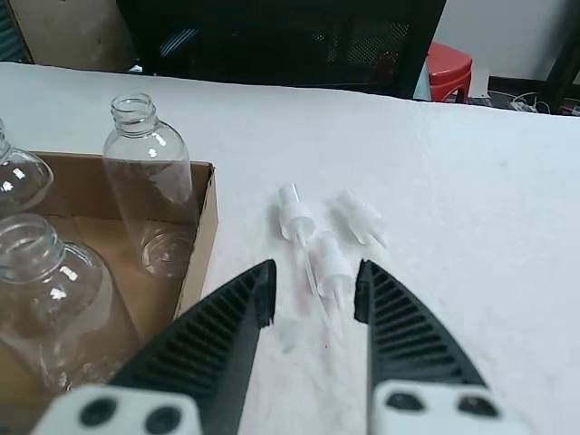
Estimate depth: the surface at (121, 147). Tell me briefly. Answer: Maybe 19.7 centimetres.
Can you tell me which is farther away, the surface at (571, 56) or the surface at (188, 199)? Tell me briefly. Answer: The surface at (571, 56) is further.
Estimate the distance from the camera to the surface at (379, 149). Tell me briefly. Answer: About 38.0 centimetres from the camera.
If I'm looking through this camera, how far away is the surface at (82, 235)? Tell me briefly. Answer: It's 28.6 centimetres away.
